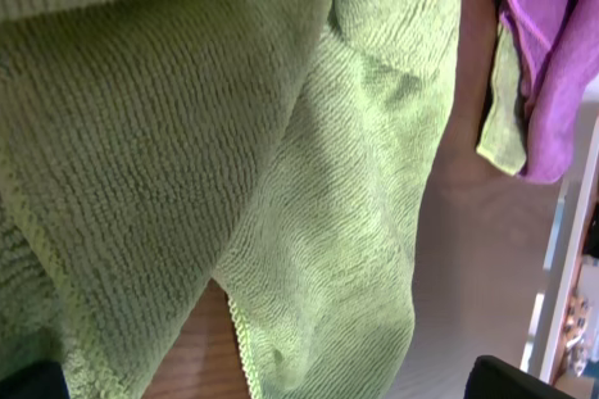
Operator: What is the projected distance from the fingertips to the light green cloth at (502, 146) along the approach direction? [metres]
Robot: 0.275 m.
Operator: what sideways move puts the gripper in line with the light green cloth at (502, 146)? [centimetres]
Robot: 20.6 cm right.
